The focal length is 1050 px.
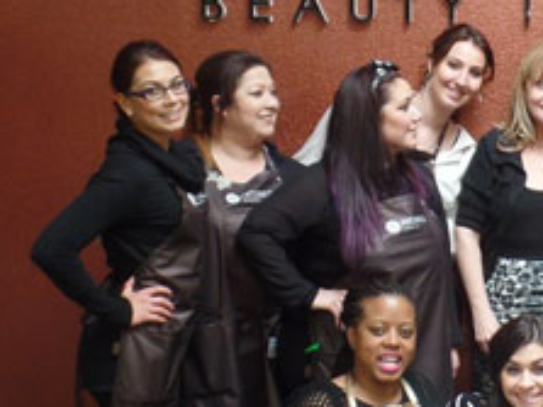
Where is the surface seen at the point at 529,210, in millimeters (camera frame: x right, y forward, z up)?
(731, 2950, -21)

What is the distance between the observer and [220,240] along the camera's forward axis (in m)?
2.95

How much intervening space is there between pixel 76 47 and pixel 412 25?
3.51ft

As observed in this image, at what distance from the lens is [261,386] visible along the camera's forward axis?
305 centimetres

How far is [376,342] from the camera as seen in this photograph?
258 centimetres

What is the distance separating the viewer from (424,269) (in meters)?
2.95

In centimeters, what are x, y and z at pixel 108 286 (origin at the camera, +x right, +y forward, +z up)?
(-41, 297, -22)

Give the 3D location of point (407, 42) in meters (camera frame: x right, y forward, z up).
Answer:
(0.44, 3.39, 0.52)

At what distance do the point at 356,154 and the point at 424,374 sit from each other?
2.10 feet

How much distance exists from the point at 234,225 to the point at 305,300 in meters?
0.28

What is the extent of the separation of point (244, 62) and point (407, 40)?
65 cm

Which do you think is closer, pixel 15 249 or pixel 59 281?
pixel 59 281

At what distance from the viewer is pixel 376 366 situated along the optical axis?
8.51 feet

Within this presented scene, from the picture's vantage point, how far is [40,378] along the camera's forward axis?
12.5ft

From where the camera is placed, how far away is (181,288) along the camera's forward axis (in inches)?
114

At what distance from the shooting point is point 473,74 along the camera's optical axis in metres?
3.06

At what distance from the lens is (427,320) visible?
2962 millimetres

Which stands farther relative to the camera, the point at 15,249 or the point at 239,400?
the point at 15,249

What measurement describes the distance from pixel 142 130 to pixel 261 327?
627 mm

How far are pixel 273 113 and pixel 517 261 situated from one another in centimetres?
81
